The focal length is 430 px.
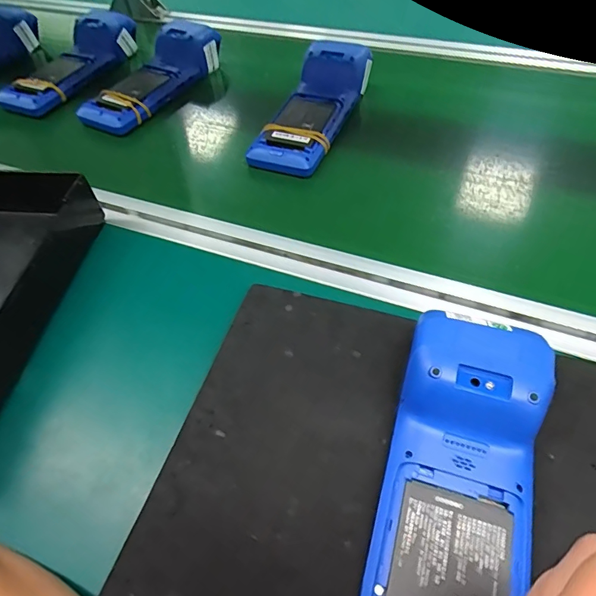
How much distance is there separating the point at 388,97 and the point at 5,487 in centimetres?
70.6

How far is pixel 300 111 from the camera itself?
516 millimetres

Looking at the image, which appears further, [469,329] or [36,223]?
[36,223]

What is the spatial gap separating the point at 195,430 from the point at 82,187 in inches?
9.98

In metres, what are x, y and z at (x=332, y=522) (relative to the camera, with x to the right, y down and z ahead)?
(0.020, 0.132, 0.254)

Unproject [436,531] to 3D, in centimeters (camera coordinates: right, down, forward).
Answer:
(7.4, 12.5, 23.1)

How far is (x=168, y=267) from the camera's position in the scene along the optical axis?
402 millimetres

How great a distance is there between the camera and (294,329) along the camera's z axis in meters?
0.333

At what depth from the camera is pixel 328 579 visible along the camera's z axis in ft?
0.783

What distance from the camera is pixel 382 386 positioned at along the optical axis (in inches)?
11.95

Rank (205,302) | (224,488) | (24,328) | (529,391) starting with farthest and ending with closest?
(205,302)
(24,328)
(224,488)
(529,391)

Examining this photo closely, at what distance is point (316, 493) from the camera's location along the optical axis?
263 millimetres

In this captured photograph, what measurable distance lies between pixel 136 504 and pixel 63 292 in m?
0.203

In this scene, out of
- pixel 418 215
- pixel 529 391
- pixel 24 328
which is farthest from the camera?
pixel 418 215

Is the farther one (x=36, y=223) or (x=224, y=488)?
(x=36, y=223)

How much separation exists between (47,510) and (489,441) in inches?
11.08

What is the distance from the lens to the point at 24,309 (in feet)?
1.110

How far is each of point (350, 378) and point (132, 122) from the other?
0.440 m

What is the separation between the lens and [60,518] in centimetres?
27.4

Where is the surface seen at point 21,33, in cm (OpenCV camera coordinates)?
(-45.7, -43.7, 71.1)

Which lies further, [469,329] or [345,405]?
[345,405]

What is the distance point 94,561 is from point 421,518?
0.191 metres

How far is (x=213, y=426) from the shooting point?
29.1cm
